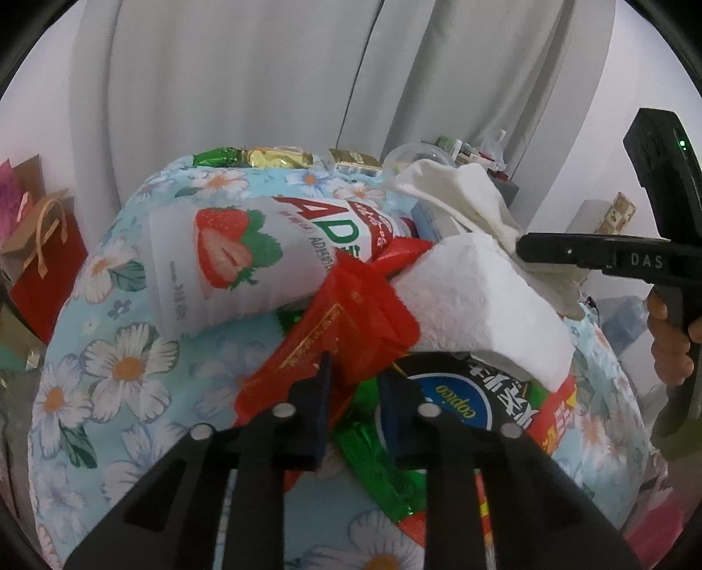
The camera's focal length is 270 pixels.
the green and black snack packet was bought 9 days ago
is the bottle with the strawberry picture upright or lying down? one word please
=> lying
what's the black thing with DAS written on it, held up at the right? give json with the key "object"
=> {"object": "black handheld device"}
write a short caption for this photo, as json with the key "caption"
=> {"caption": "a black gripper over a flowery blue cloth with snack packets, a bottle and a white cloth on it"}
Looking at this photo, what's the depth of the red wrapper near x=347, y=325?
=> ~10.1 centimetres
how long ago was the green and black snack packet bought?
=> 9 days ago
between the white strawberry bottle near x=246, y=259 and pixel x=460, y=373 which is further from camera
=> pixel x=460, y=373
